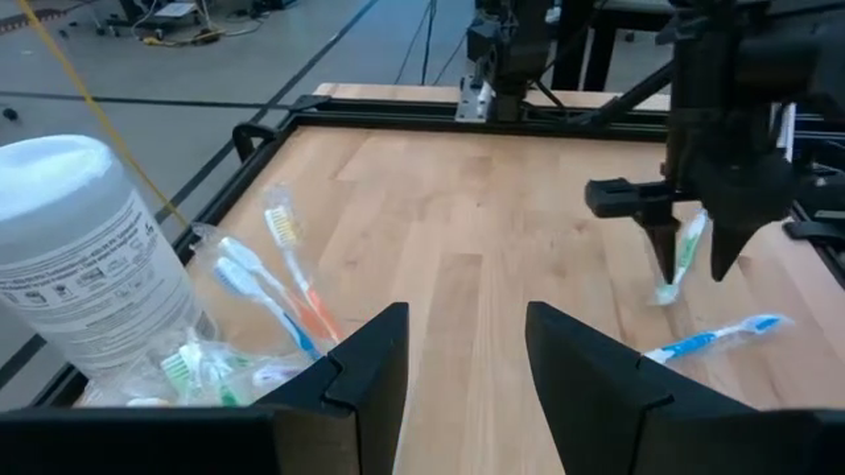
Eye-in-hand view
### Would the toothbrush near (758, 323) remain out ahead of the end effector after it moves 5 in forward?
yes

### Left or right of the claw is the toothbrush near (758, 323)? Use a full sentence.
To reach the toothbrush near (758, 323), the hand has to go right.

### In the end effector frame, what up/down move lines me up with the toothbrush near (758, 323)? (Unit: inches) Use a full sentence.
In tool coordinates, the vertical delta from the gripper's pointing axis to the toothbrush near (758, 323) is 6.1 in down.

